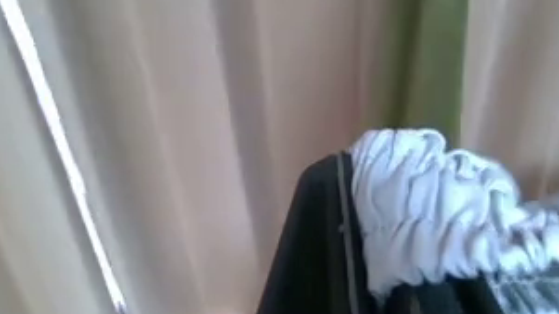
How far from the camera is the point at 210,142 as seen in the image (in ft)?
2.317

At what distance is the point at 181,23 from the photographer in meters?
0.619

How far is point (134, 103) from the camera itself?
2.145 ft

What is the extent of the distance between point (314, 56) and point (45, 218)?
352 mm

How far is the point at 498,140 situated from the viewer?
2.869 feet

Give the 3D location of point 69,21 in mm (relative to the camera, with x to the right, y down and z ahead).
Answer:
(-195, -126, 588)

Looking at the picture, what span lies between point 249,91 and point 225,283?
297mm

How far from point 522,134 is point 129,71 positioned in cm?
57.0

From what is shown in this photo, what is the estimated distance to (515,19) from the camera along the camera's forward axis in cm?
76.2

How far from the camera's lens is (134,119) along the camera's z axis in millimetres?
664

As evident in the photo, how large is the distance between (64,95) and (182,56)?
0.407ft

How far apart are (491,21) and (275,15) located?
286mm

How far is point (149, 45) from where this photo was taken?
0.623 m

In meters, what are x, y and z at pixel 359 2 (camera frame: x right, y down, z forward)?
(0.089, -0.170, 0.681)

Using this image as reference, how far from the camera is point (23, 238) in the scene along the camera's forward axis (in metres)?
0.698

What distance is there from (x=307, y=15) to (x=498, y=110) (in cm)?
34.1

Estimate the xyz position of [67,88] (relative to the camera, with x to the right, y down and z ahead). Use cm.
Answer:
(-20.9, -6.8, 62.1)

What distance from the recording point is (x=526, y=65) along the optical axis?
0.809 m
